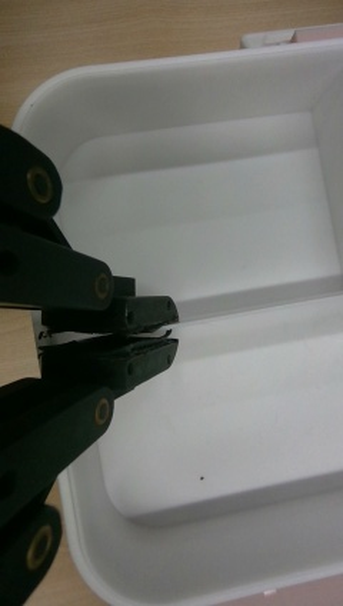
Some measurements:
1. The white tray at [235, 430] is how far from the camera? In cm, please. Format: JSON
{"value_cm": 18.0}
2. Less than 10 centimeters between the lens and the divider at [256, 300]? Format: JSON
{"value": false}
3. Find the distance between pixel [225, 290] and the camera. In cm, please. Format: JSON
{"value_cm": 18.3}
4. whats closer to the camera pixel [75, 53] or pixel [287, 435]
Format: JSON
{"value": "pixel [287, 435]"}
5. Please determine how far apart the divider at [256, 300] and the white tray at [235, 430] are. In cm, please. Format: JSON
{"value_cm": 7.7}
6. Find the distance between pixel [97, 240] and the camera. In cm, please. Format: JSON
{"value_cm": 17.8}
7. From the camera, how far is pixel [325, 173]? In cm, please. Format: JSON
{"value_cm": 18.8}
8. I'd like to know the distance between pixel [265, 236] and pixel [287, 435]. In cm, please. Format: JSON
{"value_cm": 11.8}
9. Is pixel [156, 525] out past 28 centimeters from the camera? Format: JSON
{"value": false}
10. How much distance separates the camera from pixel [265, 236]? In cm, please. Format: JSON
{"value_cm": 18.6}
